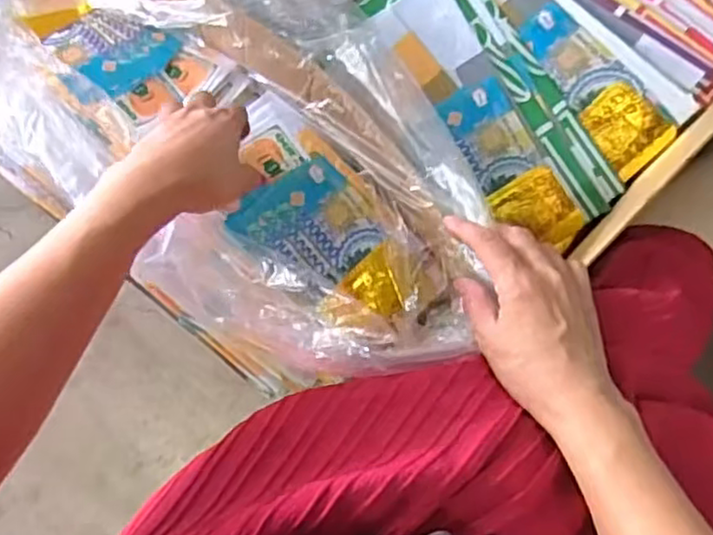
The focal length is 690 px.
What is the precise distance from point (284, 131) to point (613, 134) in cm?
27.7

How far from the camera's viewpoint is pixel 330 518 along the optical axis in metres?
0.358

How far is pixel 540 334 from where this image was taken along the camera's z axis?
1.435 ft

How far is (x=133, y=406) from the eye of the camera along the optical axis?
2.446 feet

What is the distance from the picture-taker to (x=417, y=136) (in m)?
0.534

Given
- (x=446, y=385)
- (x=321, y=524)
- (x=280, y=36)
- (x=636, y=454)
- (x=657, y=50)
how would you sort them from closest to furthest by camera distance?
(x=321, y=524), (x=636, y=454), (x=446, y=385), (x=280, y=36), (x=657, y=50)

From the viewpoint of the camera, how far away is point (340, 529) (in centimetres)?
36.0

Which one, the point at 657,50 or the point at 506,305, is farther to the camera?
the point at 657,50

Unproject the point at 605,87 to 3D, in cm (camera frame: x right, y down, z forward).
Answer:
(20.4, -15.0, 60.1)

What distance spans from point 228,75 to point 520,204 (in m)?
0.282

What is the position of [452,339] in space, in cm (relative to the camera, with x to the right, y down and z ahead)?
(6.4, 4.9, 48.4)

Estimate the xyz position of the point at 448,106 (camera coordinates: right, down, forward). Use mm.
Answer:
(80, -144, 629)

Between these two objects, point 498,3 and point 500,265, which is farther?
point 498,3

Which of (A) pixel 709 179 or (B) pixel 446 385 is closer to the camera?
(B) pixel 446 385

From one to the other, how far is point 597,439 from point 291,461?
171 mm

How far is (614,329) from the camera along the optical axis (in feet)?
1.611

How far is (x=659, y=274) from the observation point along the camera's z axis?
0.535 m

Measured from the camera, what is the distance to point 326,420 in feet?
1.385

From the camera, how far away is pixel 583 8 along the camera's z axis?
1.952ft

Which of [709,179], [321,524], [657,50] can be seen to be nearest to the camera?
[321,524]

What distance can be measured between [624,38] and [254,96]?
0.308 m

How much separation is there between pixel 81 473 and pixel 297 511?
496 mm

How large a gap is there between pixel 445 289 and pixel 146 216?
248 mm
